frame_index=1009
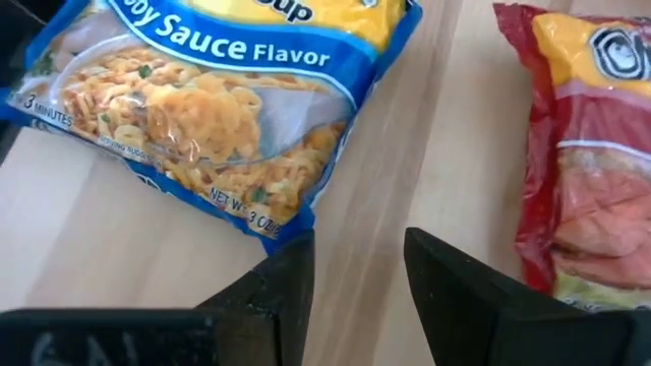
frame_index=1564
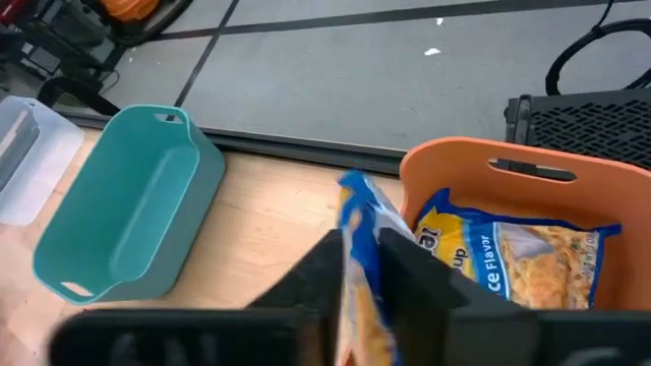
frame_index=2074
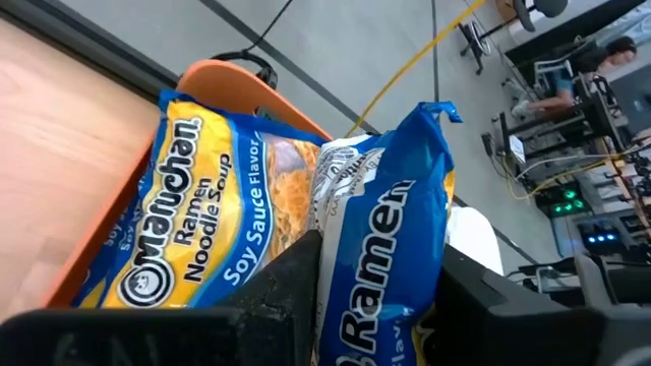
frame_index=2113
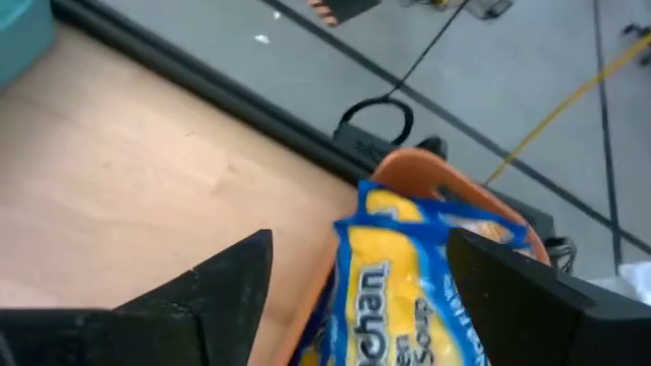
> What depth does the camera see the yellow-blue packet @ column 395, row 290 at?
Approximately 0.153 metres.
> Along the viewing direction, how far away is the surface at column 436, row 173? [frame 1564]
Roughly 0.208 metres.
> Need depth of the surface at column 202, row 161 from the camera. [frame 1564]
That's 0.331 metres.
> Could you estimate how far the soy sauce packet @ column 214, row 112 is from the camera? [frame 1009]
It's roughly 0.104 metres from the lens.
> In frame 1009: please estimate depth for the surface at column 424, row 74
The surface at column 424, row 74 sits about 0.144 metres away.
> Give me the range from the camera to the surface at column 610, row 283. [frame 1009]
Close to 0.091 metres.
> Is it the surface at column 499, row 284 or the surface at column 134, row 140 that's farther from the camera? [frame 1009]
It would be the surface at column 134, row 140.
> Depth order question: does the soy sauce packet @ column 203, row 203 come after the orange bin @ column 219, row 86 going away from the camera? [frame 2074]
No.
